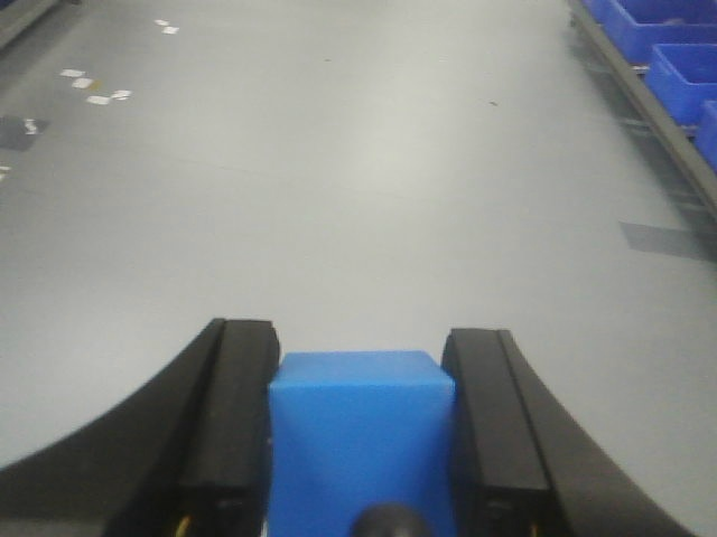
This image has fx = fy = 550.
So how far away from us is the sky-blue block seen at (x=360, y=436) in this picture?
I'd estimate 0.111 m.

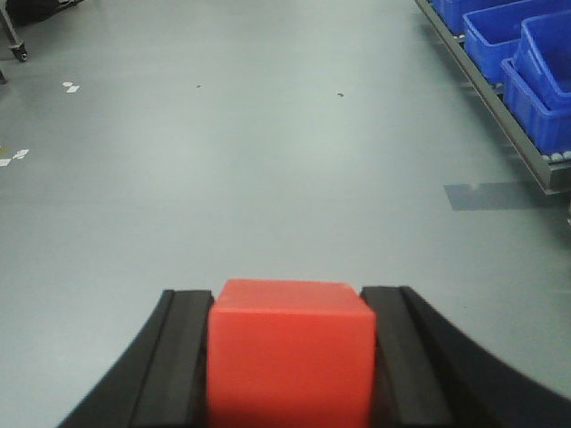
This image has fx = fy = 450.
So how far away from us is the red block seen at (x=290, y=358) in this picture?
I'd estimate 0.089 m.

